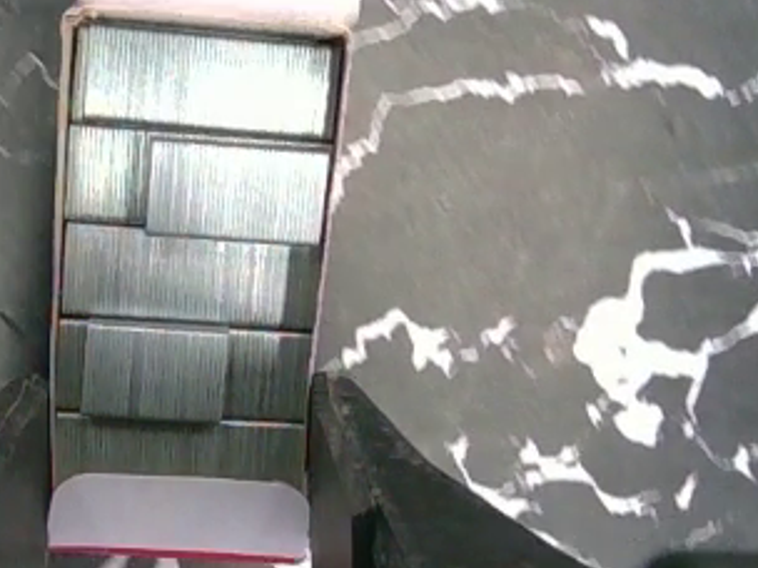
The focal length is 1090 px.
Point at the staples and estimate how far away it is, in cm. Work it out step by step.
Location: (195, 247)
Endpoints: (66, 269), (285, 286)
Apparent size = sqrt((285 - 66)^2 + (286 - 269)^2) = 220 px
Real size ≈ 2.8 cm
Depth = focal length * real size / apparent size = 1090 * 2.8 / 220 = 13.9 cm
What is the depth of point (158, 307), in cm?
14.1
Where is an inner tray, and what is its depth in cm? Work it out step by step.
Location: (170, 514)
Endpoints: (52, 238), (323, 261)
Apparent size = sqrt((323 - 52)^2 + (261 - 238)^2) = 272 px
Real size ≈ 3.5 cm
Depth = focal length * real size / apparent size = 1090 * 3.5 / 272 = 14.0 cm
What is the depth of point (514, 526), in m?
0.09
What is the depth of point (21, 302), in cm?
15.6
